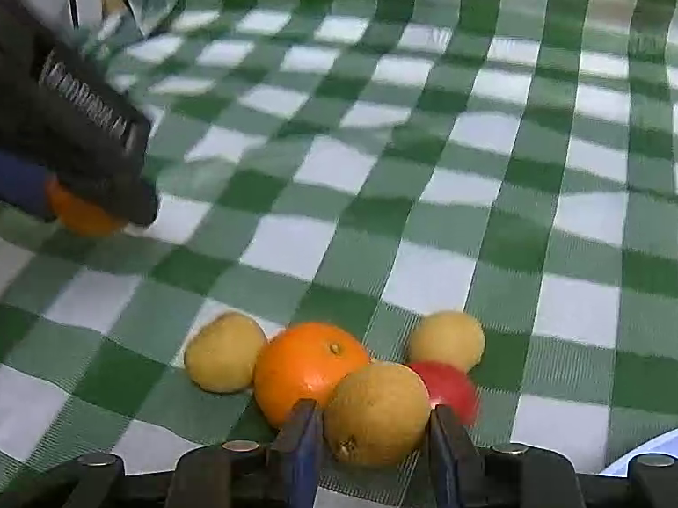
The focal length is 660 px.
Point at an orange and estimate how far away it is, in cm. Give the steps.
Pixel: (306, 359)
Edges: (257, 404), (346, 332)
Apparent span = sqrt((346 - 257)^2 + (404 - 332)^2) = 114 px
True span: about 3.6 cm
Depth = focal length * true span / apparent span = 660 * 3.6 / 114 = 20.8 cm
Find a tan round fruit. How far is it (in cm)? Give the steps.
Pixel: (380, 406)
Edges: (376, 362), (376, 466)
Apparent span = 466 - 362 = 104 px
True span: about 2.2 cm
Depth = focal length * true span / apparent span = 660 * 2.2 / 104 = 14.0 cm
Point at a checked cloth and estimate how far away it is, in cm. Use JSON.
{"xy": [644, 21], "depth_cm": 40.5}
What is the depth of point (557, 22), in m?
0.422
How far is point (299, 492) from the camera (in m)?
0.097
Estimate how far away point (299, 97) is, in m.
0.365
